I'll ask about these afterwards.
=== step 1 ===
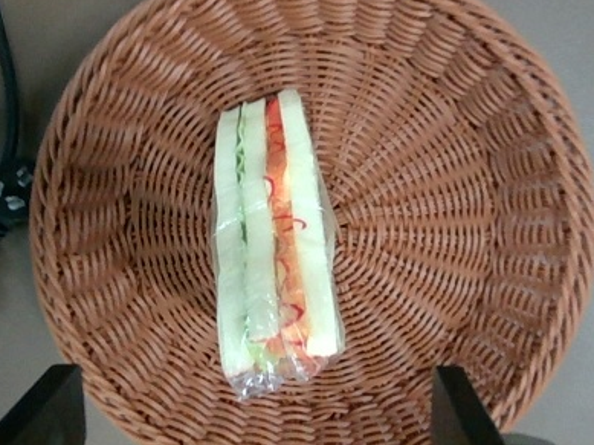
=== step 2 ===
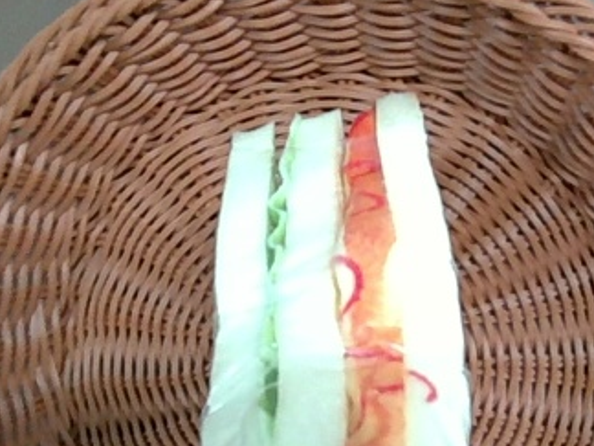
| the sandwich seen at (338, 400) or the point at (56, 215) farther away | The point at (56, 215) |
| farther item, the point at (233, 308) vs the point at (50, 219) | The point at (50, 219) |
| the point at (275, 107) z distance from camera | 273 mm |
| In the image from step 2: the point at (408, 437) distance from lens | 121 mm |
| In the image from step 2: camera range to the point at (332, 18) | 249 mm |
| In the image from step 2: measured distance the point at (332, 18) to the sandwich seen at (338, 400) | 160 mm |
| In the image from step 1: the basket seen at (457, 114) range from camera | 334 mm |
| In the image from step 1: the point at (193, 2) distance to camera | 287 mm |
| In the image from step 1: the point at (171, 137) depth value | 341 mm |
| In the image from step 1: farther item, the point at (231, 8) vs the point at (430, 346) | The point at (430, 346) |
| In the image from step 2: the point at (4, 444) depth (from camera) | 270 mm |
